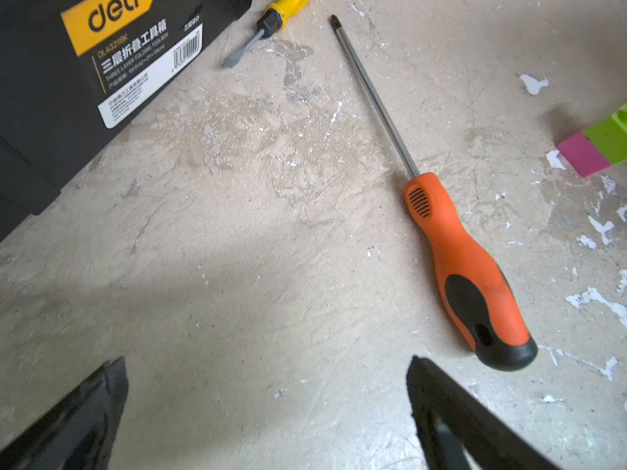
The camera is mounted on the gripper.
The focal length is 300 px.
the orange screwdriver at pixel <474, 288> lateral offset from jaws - right: 4.3 inches
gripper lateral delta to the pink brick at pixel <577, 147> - right: 9.5 inches
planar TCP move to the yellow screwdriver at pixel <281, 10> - right: 0.3 inches, up: 4.4 inches
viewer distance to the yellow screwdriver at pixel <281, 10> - 8.6 inches
